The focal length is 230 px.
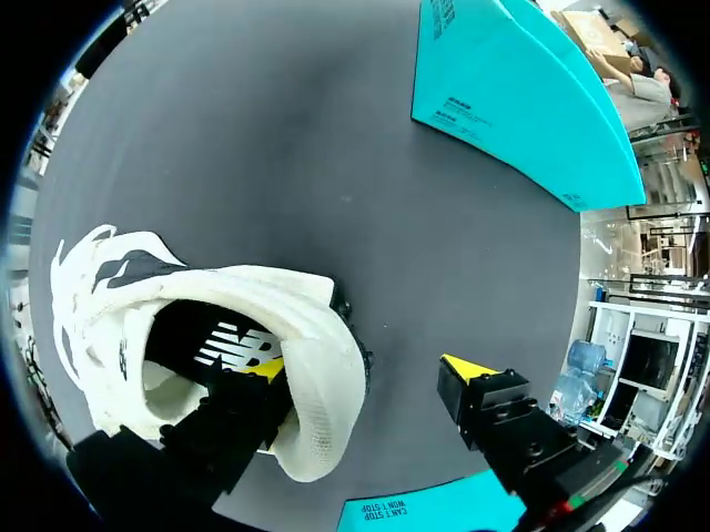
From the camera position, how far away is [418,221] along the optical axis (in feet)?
0.597

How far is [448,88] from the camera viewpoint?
0.126 m

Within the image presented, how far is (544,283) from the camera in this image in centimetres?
22.9

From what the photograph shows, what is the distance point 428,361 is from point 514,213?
177mm

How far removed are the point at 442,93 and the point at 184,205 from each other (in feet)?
0.714

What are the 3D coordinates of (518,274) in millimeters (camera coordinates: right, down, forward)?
(159, 1, 214)

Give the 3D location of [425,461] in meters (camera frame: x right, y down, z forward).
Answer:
(0.063, 0.215, 0.196)

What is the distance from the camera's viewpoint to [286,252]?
0.516ft

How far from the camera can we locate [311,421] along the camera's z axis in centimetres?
6.4

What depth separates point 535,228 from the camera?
0.222 m

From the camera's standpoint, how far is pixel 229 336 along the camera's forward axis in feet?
0.372

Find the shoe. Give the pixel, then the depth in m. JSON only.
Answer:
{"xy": [190, 334], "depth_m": 0.106}

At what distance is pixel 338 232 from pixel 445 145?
0.432ft

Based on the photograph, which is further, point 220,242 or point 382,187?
point 382,187

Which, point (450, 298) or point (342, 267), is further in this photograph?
point (450, 298)

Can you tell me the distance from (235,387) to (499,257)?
23.2 cm

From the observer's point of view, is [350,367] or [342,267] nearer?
[350,367]

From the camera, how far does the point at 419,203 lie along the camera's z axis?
0.597 feet
